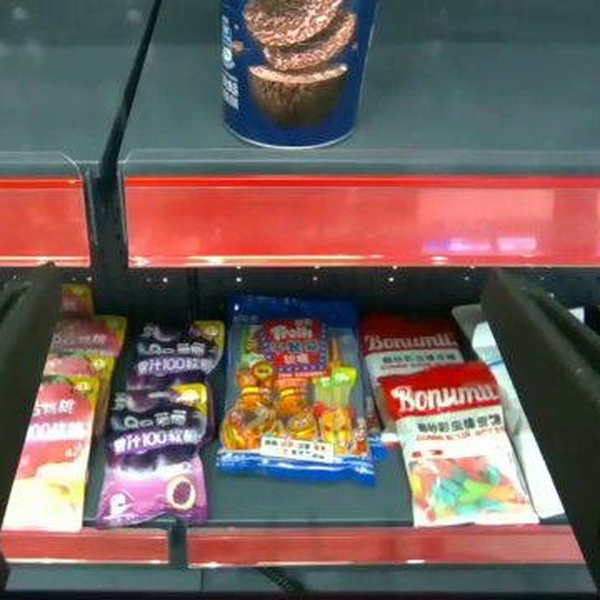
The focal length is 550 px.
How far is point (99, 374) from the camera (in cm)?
60.7
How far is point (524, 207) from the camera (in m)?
0.279
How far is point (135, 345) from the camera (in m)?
0.659
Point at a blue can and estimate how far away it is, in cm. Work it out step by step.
Position in the image: (295, 42)
Edges: (224, 74), (362, 74)
Size in pixels = 362 - 224 = 138 px
Real size ≈ 6.6 cm
Depth = focal length · real size / size in pixels = 550 · 6.6 / 138 = 26.3 cm
